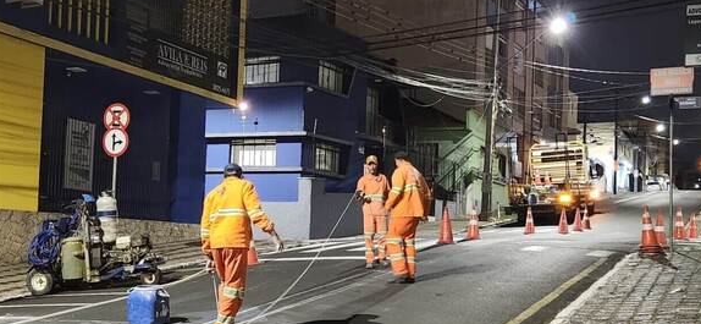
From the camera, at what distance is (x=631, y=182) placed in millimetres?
79862

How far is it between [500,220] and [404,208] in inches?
1030

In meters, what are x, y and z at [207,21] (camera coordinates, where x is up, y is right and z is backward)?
(3.93, -4.03, -24.73)

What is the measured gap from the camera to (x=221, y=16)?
83.3 ft

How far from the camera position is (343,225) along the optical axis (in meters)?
34.5

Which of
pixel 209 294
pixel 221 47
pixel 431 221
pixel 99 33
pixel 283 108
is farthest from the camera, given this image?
pixel 431 221

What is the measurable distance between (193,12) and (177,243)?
6.39m

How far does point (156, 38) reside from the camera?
883 inches

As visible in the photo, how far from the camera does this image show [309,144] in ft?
107

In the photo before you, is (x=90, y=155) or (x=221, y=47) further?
(x=221, y=47)

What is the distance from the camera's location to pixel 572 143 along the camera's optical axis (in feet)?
134

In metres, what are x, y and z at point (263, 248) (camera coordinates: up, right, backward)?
(-2.28, -2.31, -23.24)

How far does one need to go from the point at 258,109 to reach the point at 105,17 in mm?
12571

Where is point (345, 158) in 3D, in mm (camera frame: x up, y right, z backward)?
(145, -233, -35192)

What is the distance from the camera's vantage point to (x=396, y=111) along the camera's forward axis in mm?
40068

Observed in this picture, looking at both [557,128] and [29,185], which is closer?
[29,185]

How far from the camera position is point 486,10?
5344 centimetres

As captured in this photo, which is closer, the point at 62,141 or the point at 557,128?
the point at 62,141

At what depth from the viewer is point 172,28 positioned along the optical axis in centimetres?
2325

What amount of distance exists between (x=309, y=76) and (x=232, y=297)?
79.1 ft

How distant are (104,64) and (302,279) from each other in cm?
930

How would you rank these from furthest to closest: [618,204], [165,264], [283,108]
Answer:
[618,204] → [283,108] → [165,264]

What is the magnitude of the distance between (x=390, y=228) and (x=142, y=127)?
38.1 feet
